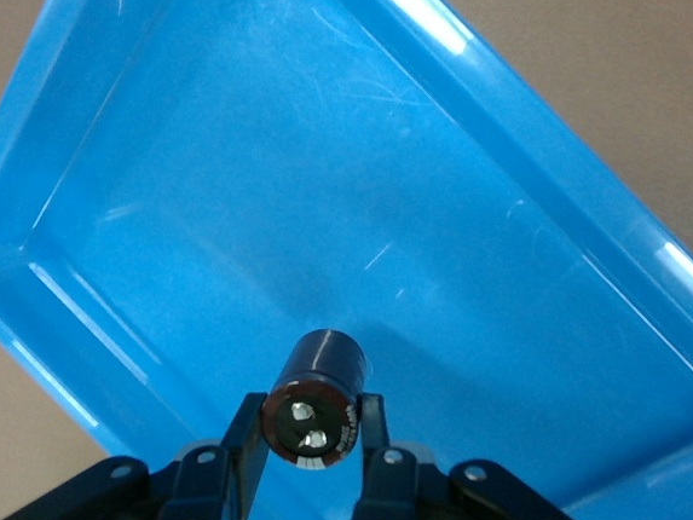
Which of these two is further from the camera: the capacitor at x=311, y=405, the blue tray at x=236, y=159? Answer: The blue tray.
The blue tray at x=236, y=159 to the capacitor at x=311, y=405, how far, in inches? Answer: Best guess: 4.7 inches.
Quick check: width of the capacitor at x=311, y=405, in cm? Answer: Just about 2.8 centimetres.
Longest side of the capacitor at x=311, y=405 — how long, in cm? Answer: Around 4.9 centimetres, longest side.
